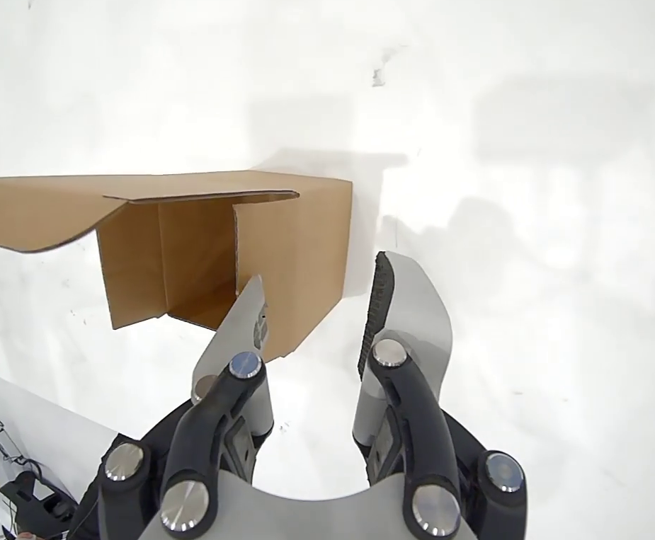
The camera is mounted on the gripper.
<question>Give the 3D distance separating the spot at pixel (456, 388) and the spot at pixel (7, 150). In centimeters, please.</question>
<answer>roughly 48.1cm</answer>
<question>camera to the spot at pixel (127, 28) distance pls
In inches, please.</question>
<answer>roughly 9.6in</answer>
